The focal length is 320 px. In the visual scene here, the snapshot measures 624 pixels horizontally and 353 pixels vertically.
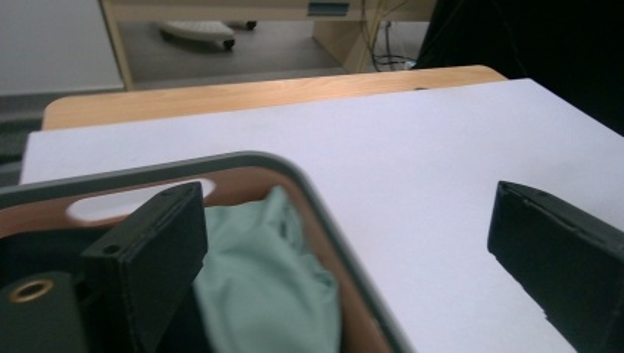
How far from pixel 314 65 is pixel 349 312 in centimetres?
181.3

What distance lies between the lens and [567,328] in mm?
69

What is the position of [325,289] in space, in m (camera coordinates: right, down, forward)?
(0.009, 0.072, 0.204)

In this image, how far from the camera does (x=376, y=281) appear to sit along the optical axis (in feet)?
0.867

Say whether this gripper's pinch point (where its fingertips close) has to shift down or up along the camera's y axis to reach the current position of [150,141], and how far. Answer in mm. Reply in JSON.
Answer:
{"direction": "up", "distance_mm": 44}

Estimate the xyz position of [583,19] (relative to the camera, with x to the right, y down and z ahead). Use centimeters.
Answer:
(74.3, -43.0, 87.0)

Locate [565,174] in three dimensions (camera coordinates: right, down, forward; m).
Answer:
(0.338, -0.003, 0.422)

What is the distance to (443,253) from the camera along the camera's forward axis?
0.971 ft

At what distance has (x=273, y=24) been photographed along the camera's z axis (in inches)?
85.40

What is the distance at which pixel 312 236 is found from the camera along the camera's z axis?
8.27 inches

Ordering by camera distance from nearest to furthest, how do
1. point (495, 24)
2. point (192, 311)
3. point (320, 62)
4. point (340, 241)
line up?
1. point (340, 241)
2. point (192, 311)
3. point (495, 24)
4. point (320, 62)

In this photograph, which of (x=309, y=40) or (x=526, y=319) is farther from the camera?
(x=309, y=40)

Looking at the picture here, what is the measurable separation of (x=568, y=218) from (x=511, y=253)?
0.061 feet

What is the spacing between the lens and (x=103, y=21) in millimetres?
1114

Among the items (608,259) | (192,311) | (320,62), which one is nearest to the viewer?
(608,259)

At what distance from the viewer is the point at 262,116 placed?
40.0 centimetres

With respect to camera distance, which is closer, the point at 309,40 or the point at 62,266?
the point at 62,266

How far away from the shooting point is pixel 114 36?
46.12 inches

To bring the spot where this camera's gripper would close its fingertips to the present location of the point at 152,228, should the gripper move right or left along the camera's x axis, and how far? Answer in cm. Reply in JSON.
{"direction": "left", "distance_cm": 4.3}

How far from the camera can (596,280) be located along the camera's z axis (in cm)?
6.3

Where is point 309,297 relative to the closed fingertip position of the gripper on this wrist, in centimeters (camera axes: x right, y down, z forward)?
(-1.1, 7.2, 9.6)

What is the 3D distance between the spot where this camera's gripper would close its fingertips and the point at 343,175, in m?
0.236

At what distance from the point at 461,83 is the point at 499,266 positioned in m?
0.436

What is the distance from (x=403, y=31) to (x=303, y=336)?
2.300m

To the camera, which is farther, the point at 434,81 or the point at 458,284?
the point at 434,81

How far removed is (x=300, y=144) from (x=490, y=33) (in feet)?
3.747

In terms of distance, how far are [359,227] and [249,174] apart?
12.2 cm
